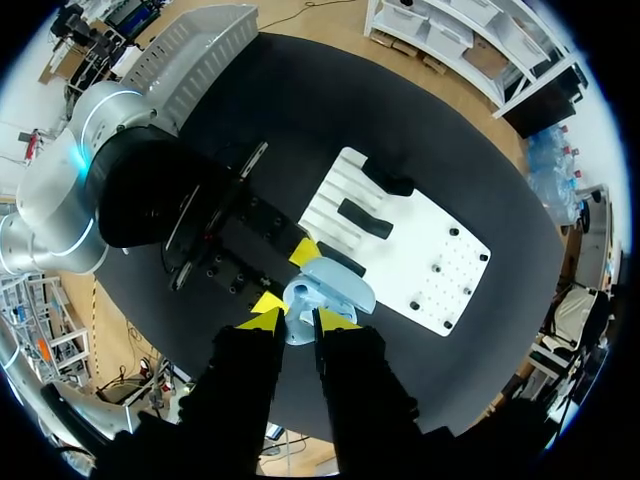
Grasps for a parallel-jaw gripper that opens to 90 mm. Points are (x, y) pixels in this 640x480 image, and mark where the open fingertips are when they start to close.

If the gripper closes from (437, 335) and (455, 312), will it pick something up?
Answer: Yes

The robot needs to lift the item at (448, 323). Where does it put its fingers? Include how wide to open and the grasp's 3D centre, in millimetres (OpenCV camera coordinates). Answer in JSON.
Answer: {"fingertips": [[440, 332], [454, 317]], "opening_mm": 33, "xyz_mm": [219, 144, 254]}

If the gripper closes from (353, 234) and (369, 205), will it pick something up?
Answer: Yes

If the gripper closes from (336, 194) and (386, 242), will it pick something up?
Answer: Yes

